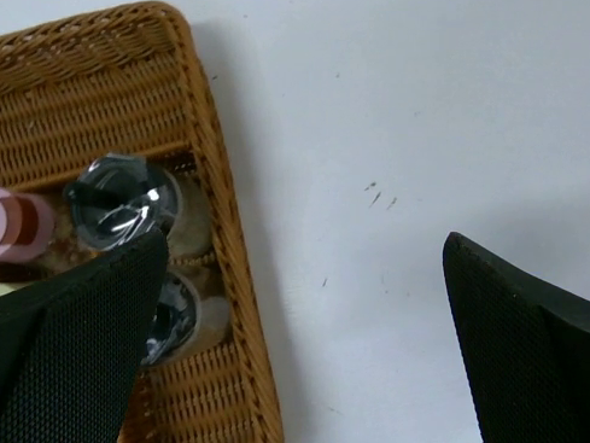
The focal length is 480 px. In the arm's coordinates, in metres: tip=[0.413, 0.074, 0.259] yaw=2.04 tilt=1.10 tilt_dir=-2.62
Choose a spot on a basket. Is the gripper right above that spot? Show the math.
Basket: at (30, 103)
Spot straight below the gripper: (351, 271)
Error right in the image ≈ -0.289 m
Error up in the image ≈ 0.150 m
Image right, in the arm's axes = (cos(yaw), sin(yaw)) = (cos(2.04), sin(2.04)) = (-0.452, 0.892)
Image up, in the arm's axes = (-sin(yaw), cos(yaw)) = (-0.892, -0.452)
Move = error right · image right + error up · image up = -0.289 · (-0.452, 0.892) + 0.150 · (-0.892, -0.452) = (-0.003, -0.326) m
New position = tip + move = (0.413, 0.074) + (-0.003, -0.326) = (0.410, -0.252) m
Distance to move = √((-0.003)² + (-0.326)²) = 0.326 m
Lined up (within 0.02 m)? 0.326 ≥ 0.02, so no
